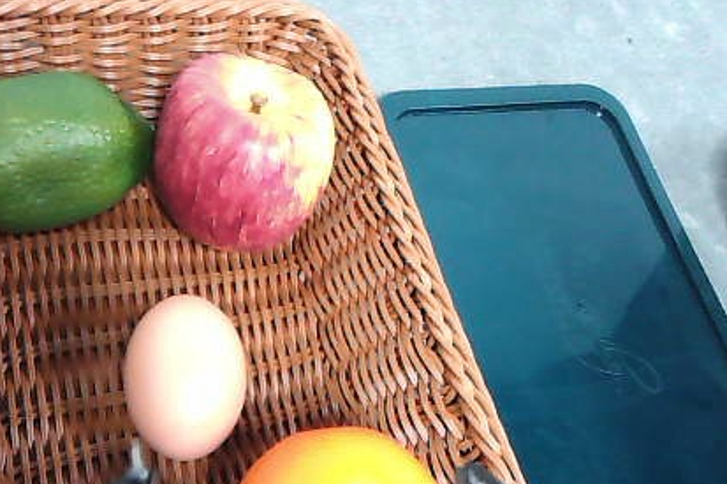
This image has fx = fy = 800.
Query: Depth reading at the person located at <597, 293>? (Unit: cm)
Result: not in this picture
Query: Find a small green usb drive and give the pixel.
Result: not visible
Query: Find any tray. Give the pixel, then the depth in cm.
Result: <572, 335>, 39.3 cm
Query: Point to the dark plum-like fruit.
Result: no dark plum-like fruit in view
Query: Is there a red-yellow apple in view? Yes or no?
Result: yes
Query: Report the depth value at the green fruit located at <36, 145>. (Unit: cm)
Result: around 28.6 cm
